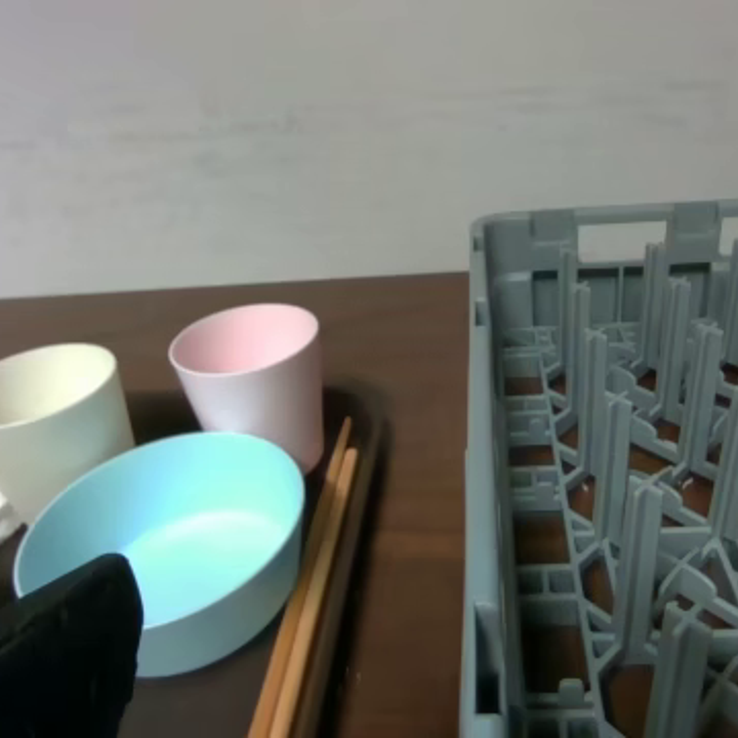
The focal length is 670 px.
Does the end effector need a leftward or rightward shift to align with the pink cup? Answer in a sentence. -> Relative to the gripper, the pink cup is on the left.
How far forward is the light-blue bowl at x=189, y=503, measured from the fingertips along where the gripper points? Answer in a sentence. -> For the fingertips to be even with the light-blue bowl at x=189, y=503, the arm must advance 20.3cm.
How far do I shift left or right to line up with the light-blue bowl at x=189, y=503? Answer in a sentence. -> The horizontal offset in the image from the tool tip to the light-blue bowl at x=189, y=503 is 13.5cm left.
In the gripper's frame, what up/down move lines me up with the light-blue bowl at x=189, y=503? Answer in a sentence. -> The up/down offset of the light-blue bowl at x=189, y=503 from the tool axis, in the gripper's frame, is 13.0cm down.
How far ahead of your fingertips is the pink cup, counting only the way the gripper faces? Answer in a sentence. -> Along the tool axis, the pink cup sits beyond the tool tip by 22.1cm.
